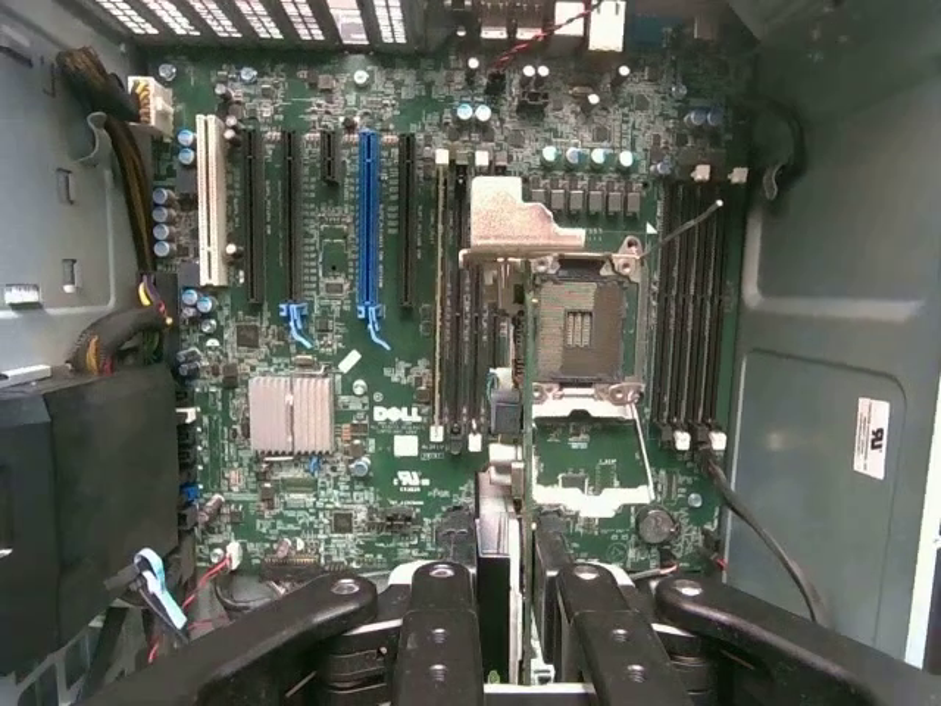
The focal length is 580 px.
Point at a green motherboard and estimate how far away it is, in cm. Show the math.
Position in the image: (400, 368)
Endpoints: (184, 314), (735, 305)
Size in the image = √((735 - 184)² + (314 - 305)²) = 551 px
True size ≈ 30.1 cm
Depth = focal length × true size / size in the image = 580 × 30.1 / 551 = 31.7 cm
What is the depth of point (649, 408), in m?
0.330
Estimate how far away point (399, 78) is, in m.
0.305
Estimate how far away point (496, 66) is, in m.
0.284
